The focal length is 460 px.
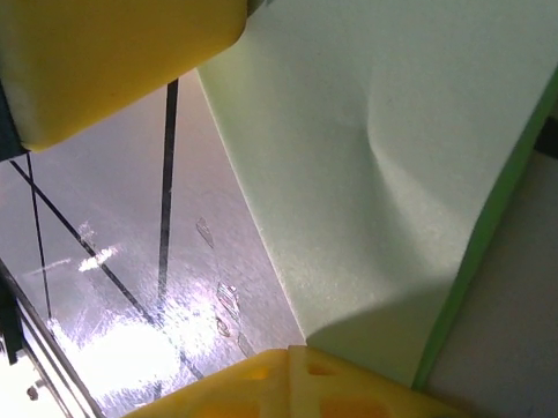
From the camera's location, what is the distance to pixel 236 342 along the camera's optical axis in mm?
113

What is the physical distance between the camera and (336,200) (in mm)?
77

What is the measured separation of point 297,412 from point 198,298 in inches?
2.38

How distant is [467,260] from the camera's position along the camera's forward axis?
2.48 inches

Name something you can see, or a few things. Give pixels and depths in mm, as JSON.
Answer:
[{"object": "sheet", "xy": [404, 154], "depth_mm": 65}]

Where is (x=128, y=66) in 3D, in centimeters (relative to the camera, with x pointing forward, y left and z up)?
(6.4, 2.1, 2.0)

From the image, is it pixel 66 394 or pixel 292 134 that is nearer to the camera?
pixel 292 134

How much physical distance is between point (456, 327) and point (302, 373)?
2.7cm

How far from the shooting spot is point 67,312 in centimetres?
21.5

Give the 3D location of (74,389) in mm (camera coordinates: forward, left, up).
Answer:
(248, 112, -99)

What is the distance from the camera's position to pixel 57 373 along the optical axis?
0.884 ft

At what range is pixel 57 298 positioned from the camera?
0.726 feet

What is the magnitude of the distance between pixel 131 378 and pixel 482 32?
0.564ft

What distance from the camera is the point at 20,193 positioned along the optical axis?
0.704ft

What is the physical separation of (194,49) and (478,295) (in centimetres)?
5.5

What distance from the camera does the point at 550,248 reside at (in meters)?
0.055

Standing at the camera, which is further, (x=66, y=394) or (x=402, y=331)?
(x=66, y=394)

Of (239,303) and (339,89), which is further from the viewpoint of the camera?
(239,303)
